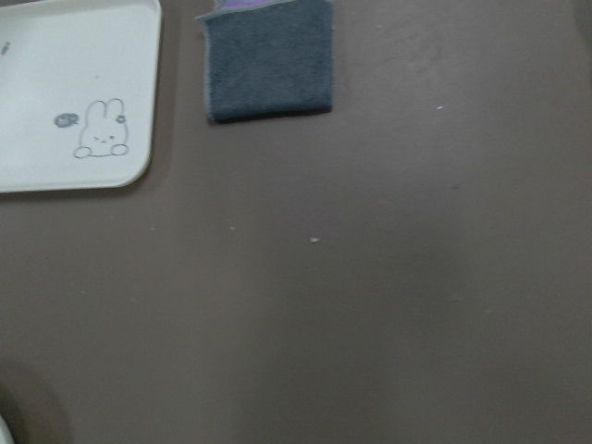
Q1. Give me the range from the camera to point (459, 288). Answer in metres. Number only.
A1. 0.348

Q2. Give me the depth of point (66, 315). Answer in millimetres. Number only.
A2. 404

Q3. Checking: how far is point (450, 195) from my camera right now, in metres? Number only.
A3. 0.364

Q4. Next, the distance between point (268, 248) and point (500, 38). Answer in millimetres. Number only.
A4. 282

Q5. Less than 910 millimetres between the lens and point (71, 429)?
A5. Yes

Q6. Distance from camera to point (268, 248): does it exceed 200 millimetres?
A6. Yes

